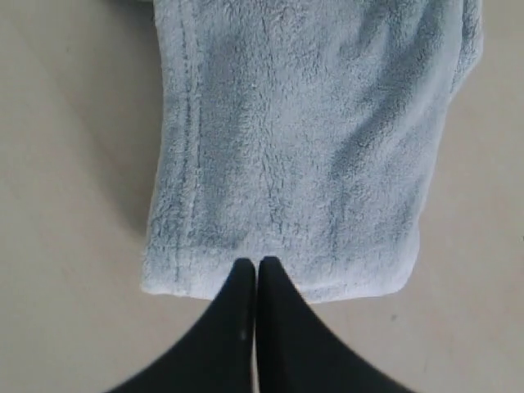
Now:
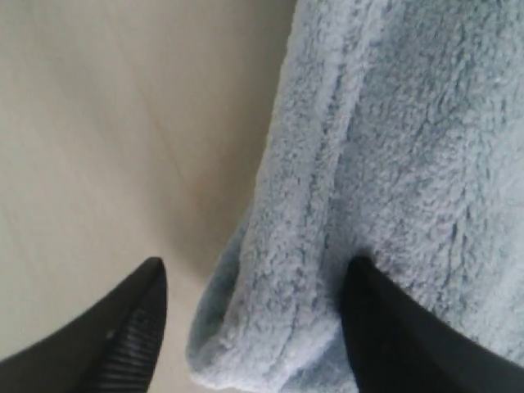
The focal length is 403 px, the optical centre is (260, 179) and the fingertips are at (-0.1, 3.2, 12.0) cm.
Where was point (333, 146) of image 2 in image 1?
[193, 141]
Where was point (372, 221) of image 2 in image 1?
[223, 173]
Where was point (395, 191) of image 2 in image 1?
[229, 153]
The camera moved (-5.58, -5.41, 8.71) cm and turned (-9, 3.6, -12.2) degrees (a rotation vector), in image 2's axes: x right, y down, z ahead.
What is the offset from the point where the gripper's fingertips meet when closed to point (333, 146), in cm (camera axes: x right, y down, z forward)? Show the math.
In image 1: (193, 141)
Lens distortion: small
Without the rotation = (193, 141) rotated by (9, -3.6, 12.2) degrees = (181, 58)
Parallax in x = 181 − 333 = -152 px
Pixels from centre = 181 − 260 = -79 px
Depth = (focal length × move right − pixels from centre × move ahead) / parallax = (403 × (-5.58) − (-79) × 8.71) / (-152) = (-2248.74 − (-688.09)) / (-152) = -1560.65 / (-152) = 10.3 cm
Right of the camera = (x − centre x) × depth / focal length = (333 − 260) × 10.3 / 403 = 1.9 cm
Down from the camera = (y − centre y) × depth / focal length = (146 − 179) × 10.3 / 403 = -0.8 cm
From the fingertips = (right, down, depth) − fingertips = (1.9, -0.8, 10.3) − (-0.1, 3.2, 12.0) = (2.0, -4.0, -1.7) cm
Between the fingers? no
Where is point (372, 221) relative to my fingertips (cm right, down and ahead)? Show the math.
In image 1: (223, 173)
Lens distortion: small
Without the rotation = (223, 173) rotated by (9, -3.6, 12.2) degrees = (206, 98)
Parallax in x = 206 − 372 = -166 px
Pixels from centre = 206 − 260 = -54 px
Depth = (focal length × move right − pixels from centre × move ahead) / parallax = (403 × (-5.58) − (-54) × 8.71) / (-166) = (-2248.74 − (-470.34)) / (-166) = -1778.4 / (-166) = 10.7 cm
Right of the camera = (x − centre x) × depth / focal length = (372 − 260) × 10.7 / 403 = 3.0 cm
Down from the camera = (y − centre y) × depth / focal length = (221 − 179) × 10.7 / 403 = 1.1 cm
From the fingertips = (right, down, depth) − fingertips = (3.0, 1.1, 10.7) − (-0.1, 3.2, 12.0) = (3.1, -2.1, -1.3) cm
Between the fingers? no
